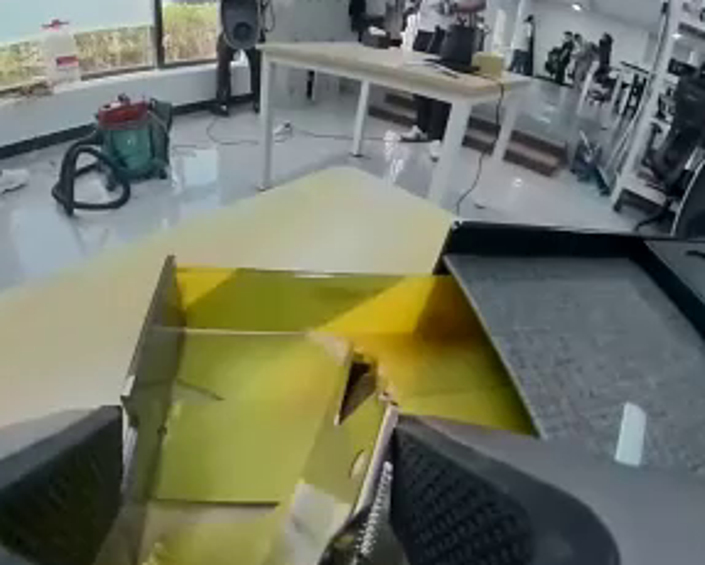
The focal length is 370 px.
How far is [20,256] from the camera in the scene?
3.485 meters

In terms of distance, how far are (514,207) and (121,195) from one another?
258.49 inches

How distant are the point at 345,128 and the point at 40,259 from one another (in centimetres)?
689.3

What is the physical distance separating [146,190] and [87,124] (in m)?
3.311

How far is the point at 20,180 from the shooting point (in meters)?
4.537

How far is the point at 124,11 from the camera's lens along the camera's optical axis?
6354 mm

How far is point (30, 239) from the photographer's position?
374.3 centimetres

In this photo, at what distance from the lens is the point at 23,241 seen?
369.1 centimetres

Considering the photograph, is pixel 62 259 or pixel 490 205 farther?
pixel 490 205

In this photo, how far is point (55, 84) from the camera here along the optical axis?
562.9 centimetres

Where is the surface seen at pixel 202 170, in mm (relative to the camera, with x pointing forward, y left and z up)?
(5853, 2521, 1921)

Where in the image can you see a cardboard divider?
[128, 431]

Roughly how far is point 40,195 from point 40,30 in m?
4.399

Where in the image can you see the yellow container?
(281,305)

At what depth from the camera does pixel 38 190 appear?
459.2cm

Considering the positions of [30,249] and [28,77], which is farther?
[28,77]

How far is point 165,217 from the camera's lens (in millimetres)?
4668

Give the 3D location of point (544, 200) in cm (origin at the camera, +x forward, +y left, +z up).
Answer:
(709.3, -374.6, 149.8)
